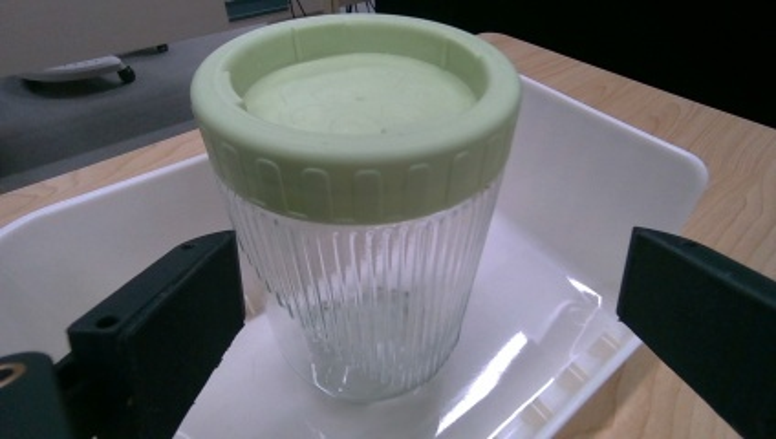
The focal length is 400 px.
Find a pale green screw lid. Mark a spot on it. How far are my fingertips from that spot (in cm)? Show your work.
Where the fingertips would meet: at (422, 246), depth ≈ 11.4 cm
Pale green screw lid: at (388, 176), depth ≈ 7.3 cm
Ahead = object depth − fingertip depth = 7.3 − 11.4 = -4.1 cm
Right of the fingertips ≈ -0.9 cm
Down from the fingertips ≈ -1.5 cm
Straight-line distance = √(ahead² + right² + down²) = √((-4.1)² + (-0.9)² + (-1.5)²) = 4.5 cm
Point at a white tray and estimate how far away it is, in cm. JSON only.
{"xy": [599, 180], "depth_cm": 19.4}
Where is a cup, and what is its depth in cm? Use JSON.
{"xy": [357, 107], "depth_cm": 10.2}
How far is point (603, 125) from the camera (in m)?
0.183
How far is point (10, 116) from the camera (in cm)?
144.9
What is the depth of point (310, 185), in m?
0.074
